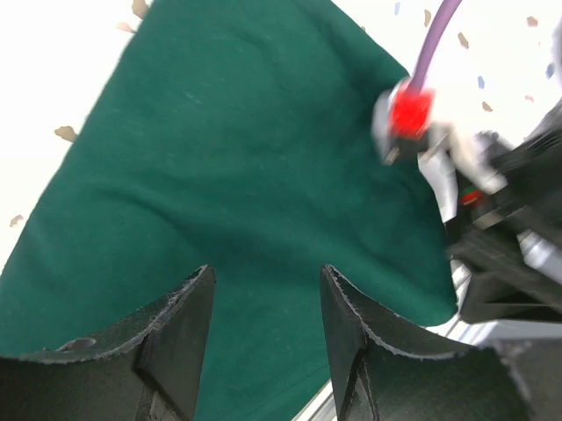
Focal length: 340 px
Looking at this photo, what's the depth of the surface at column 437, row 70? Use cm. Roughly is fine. 33
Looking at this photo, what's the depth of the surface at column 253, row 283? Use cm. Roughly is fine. 23
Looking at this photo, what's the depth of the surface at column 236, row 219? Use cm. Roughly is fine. 22
